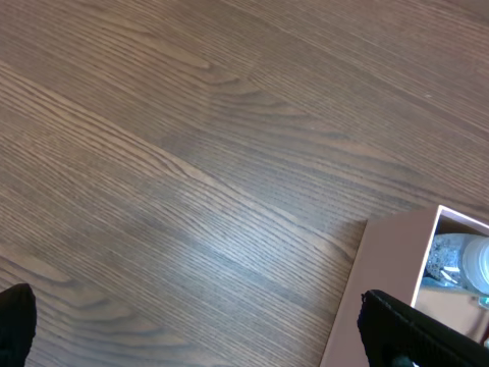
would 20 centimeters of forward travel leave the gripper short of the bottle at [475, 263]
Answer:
No.
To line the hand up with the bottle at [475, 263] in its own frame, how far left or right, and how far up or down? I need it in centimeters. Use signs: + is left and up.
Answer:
[-20.3, -8.6]
